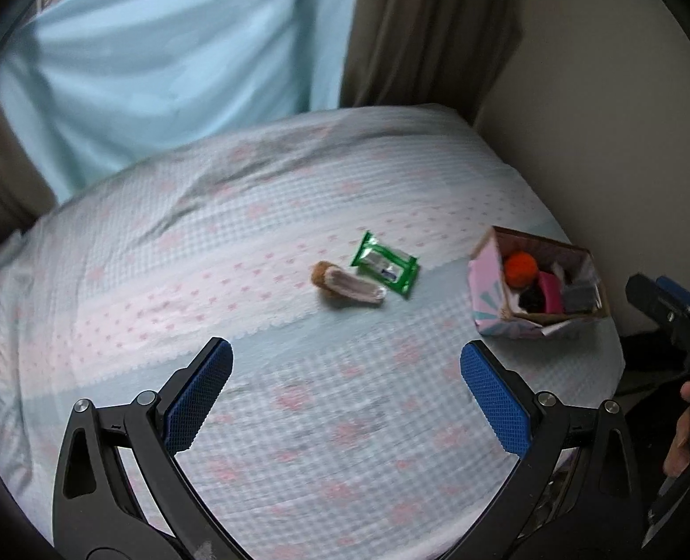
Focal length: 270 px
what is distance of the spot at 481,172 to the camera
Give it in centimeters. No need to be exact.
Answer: Roughly 67cm.
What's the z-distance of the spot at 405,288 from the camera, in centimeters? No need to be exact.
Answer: Depth: 48cm.
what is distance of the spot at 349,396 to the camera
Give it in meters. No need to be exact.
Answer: Roughly 0.39m from the viewpoint.
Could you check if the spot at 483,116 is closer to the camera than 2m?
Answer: yes
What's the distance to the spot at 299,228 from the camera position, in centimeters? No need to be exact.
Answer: About 52cm from the camera.
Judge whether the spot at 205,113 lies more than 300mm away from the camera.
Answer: yes
